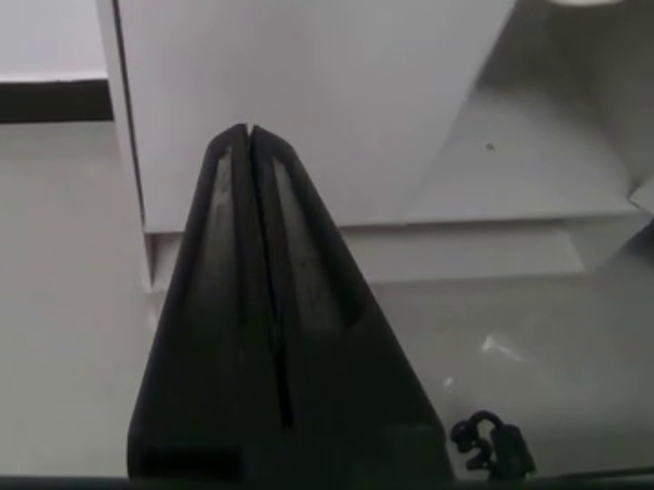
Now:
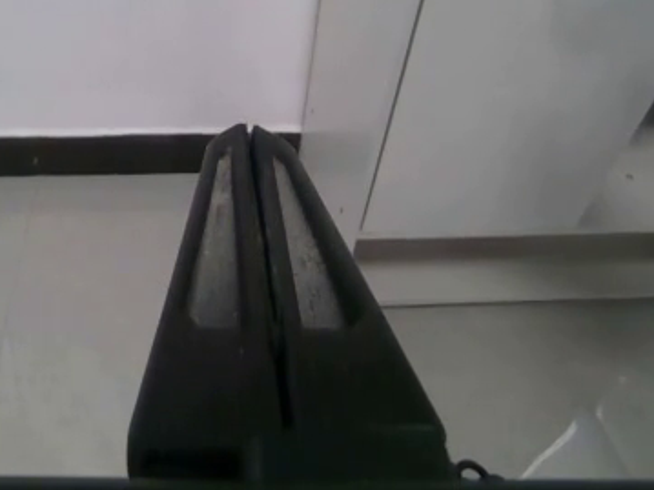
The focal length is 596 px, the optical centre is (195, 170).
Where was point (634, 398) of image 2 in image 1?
[468, 396]
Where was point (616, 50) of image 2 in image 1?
[404, 16]
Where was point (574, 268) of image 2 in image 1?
[434, 244]
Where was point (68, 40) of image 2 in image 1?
out of view
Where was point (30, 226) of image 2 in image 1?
out of view
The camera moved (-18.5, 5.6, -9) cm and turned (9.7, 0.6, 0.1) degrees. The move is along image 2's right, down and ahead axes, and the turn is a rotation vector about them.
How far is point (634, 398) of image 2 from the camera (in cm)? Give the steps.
Match in image 1: (468, 396)
Lens distortion: too large to triangulate
Estimated depth: about 54.1 cm
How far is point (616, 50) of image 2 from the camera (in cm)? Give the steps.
Match in image 1: (404, 16)
Lens distortion: too large to triangulate
Estimated depth: about 40.0 cm
